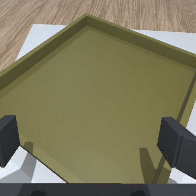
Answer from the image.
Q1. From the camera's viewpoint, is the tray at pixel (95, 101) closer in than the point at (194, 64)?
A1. Yes.

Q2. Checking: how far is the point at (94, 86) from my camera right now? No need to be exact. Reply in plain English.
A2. The point at (94, 86) appears at a camera distance of 23cm.

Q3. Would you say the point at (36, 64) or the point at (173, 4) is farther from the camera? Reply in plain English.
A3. Of the point at (36, 64) and the point at (173, 4), the more remote from the camera is the point at (173, 4).

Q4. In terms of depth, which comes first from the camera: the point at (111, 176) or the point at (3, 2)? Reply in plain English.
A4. In the comparison between the point at (111, 176) and the point at (3, 2), the closer to the camera is the point at (111, 176).

